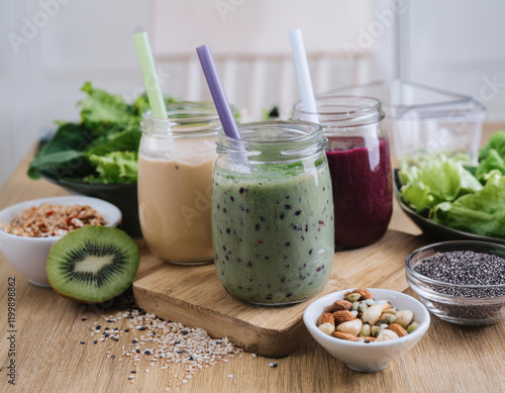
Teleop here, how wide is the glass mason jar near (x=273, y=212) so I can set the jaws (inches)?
roughly 3.1 in
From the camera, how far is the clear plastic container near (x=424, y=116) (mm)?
Its depth is about 846 mm.
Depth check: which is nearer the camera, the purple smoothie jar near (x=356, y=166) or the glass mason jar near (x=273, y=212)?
the glass mason jar
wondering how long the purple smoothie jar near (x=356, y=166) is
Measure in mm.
Roughly 112 mm.
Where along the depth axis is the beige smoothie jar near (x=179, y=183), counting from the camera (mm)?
643 mm or so.
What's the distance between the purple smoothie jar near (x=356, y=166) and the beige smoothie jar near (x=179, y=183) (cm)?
Best guess: 13.3 cm.
